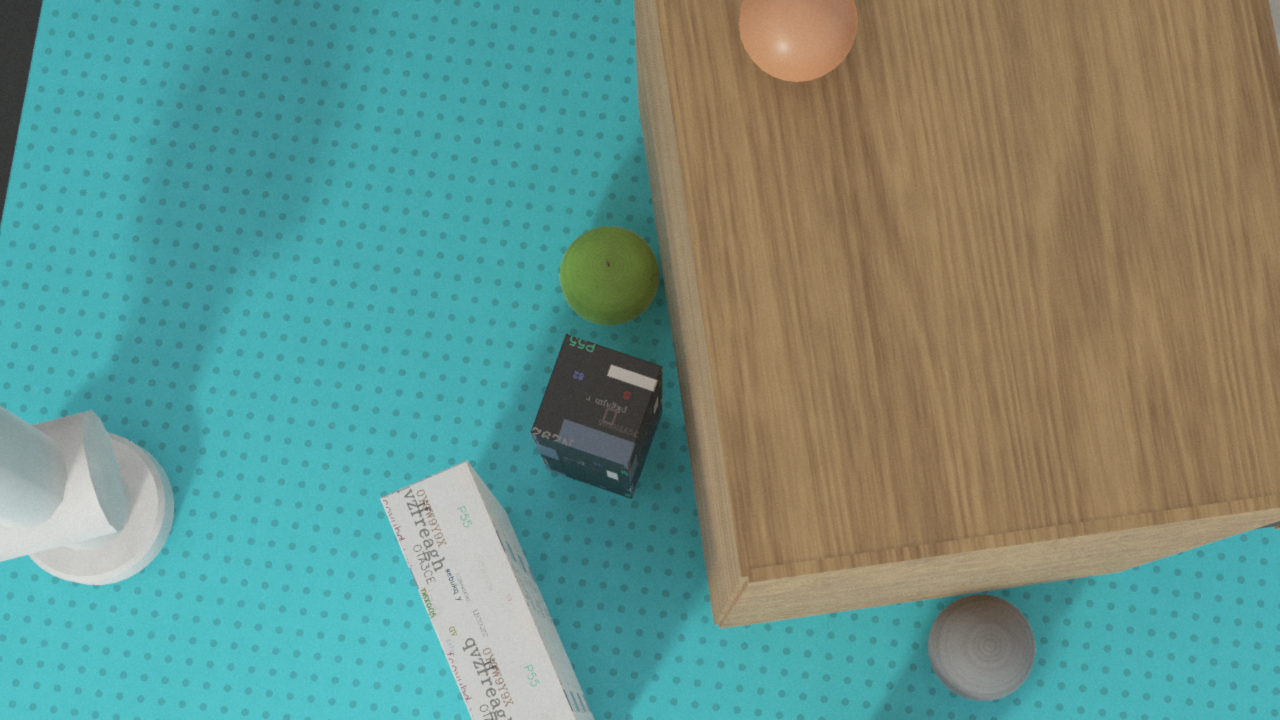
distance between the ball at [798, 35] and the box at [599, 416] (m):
0.4
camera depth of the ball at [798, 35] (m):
0.9
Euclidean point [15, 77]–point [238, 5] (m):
1.0
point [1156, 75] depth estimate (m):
1.0
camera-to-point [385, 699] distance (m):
1.4
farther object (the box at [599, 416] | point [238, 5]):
point [238, 5]
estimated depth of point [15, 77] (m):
2.4
